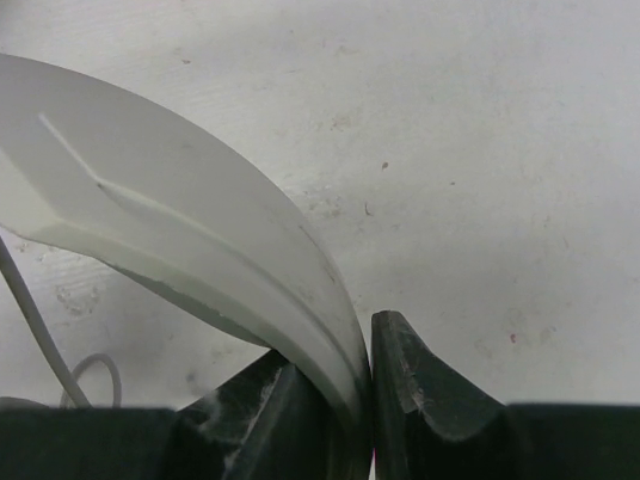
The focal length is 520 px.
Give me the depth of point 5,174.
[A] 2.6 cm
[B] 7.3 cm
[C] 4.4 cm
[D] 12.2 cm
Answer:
B
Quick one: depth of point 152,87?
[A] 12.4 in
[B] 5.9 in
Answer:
A
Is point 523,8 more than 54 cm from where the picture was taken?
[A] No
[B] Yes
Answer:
A
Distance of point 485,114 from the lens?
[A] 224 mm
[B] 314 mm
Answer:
B
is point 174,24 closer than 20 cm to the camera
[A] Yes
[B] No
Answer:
B
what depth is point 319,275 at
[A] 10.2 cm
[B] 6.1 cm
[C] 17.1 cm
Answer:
A
